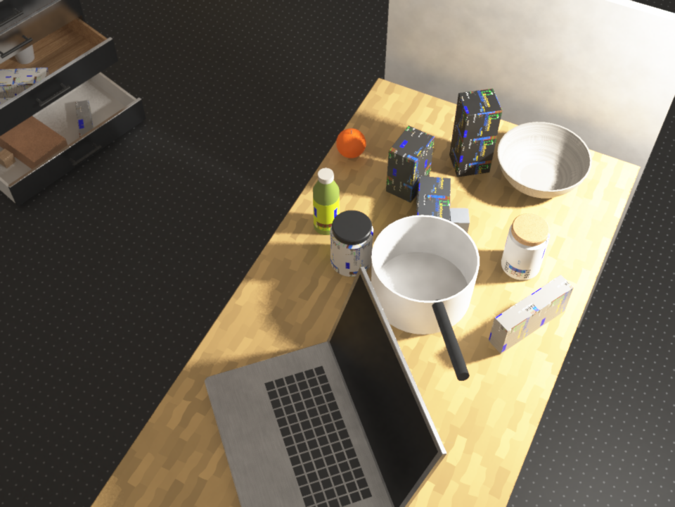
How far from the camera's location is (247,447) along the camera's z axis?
5.206ft

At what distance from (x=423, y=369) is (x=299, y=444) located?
27.5 cm

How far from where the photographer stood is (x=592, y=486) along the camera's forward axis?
2345 mm

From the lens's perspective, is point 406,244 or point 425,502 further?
point 406,244

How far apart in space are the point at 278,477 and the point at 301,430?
0.094m

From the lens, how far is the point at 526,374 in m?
1.686

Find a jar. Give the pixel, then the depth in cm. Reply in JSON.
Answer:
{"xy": [351, 242], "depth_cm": 172.2}

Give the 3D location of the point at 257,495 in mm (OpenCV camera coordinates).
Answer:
(-134, 405, 1536)

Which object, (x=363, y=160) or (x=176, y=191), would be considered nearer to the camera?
(x=363, y=160)

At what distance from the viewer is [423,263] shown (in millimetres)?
1829

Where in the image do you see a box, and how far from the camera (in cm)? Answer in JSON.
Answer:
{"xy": [408, 163], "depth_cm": 183.4}

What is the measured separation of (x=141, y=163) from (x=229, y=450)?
5.288ft

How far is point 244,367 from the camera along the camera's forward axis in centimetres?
168.0

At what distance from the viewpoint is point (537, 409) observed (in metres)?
1.644

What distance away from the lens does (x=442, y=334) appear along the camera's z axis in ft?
5.239

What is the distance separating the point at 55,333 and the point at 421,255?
1.262m

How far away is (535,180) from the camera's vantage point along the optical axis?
1.958 metres

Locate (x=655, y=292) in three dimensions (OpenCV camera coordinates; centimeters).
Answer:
(93.8, 11.5, 269.9)

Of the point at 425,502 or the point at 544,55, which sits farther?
the point at 544,55
